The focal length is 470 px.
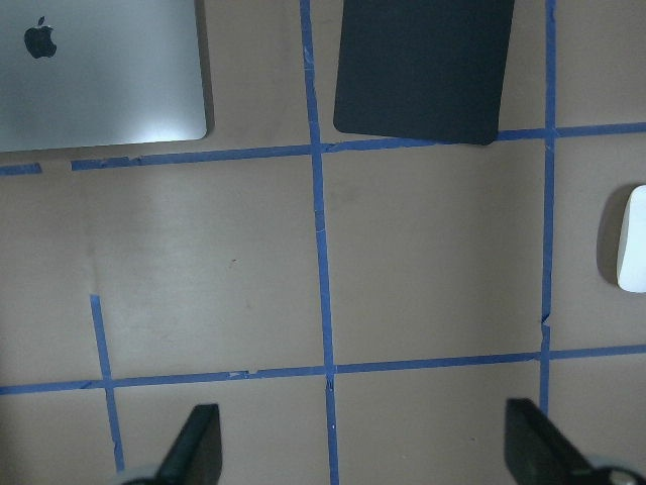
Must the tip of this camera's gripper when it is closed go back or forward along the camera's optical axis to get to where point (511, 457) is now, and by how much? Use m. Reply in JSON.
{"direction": "back", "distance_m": 0.018}

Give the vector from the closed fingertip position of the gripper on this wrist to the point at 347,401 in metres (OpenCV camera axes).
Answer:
(0.010, 0.121, 0.362)

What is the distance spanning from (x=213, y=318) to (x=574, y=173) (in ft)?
1.34

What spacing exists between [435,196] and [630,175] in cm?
20.4

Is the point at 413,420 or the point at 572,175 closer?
the point at 572,175

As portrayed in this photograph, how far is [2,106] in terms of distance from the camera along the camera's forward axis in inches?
17.97

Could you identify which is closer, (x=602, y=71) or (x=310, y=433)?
(x=602, y=71)

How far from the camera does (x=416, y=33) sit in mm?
455

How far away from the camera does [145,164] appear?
0.47 meters

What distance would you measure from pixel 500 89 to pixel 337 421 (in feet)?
1.30

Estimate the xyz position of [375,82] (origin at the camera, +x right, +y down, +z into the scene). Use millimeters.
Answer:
(46, -156, 463)

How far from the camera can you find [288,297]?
19.70 inches

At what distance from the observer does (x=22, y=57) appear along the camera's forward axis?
0.45 meters

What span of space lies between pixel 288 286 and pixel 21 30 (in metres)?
0.36

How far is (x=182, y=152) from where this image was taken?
473mm

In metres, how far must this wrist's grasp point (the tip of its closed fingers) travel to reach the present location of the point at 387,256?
0.34

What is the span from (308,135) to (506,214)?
221 millimetres

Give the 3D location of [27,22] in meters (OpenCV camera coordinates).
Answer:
(-0.289, -0.207, 0.443)

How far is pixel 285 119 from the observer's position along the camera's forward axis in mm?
469

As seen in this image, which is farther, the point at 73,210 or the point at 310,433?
the point at 310,433

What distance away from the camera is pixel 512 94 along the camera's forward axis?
46.7cm

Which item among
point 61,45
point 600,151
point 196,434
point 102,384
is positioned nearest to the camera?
point 196,434

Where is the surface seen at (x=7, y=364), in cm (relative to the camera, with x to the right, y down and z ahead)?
(-35.3, 13.7, 50.9)

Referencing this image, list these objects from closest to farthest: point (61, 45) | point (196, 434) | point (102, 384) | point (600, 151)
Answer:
point (196, 434) → point (61, 45) → point (600, 151) → point (102, 384)

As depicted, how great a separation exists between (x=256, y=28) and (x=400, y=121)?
0.17 meters

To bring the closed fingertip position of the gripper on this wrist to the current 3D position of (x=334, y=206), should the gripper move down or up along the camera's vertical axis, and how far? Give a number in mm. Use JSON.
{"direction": "up", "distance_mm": 94}

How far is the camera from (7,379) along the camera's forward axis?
0.51m
